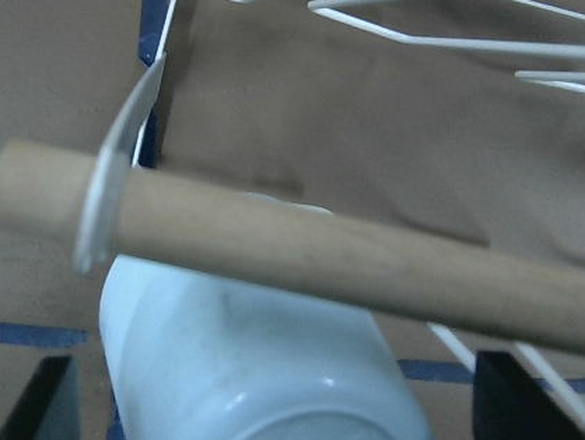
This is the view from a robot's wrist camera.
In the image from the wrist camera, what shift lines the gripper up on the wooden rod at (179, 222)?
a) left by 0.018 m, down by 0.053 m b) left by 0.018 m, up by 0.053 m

b)

